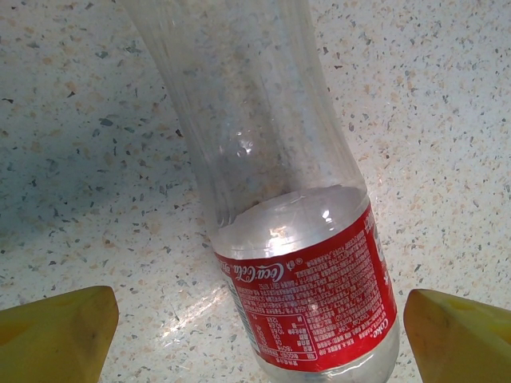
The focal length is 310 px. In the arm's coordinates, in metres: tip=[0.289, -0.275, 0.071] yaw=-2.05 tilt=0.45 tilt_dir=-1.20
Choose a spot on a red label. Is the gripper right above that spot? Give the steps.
Red label: at (316, 305)
Where the gripper would land: (252, 294)
Offset right in the image ≈ 0.018 m
Offset up in the image ≈ -0.002 m
Image right, in the arm's axes = (cos(yaw), sin(yaw)) = (cos(-2.05), sin(-2.05)) = (-0.461, -0.887)
Image up, in the arm's axes = (-sin(yaw), cos(yaw)) = (0.887, -0.461)
Move = offset right × image right + offset up × image up = 0.018 × (-0.461, -0.887) + (-0.002) × (0.887, -0.461) = (-0.010, -0.015) m
Target = tip + move = (0.289, -0.275) + (-0.010, -0.015) = (0.279, -0.290) m
Distance to move = √((-0.010)² + (-0.015)²) = 0.018 m
Lined up (within 0.02 m)? 0.018 < 0.02, so yes
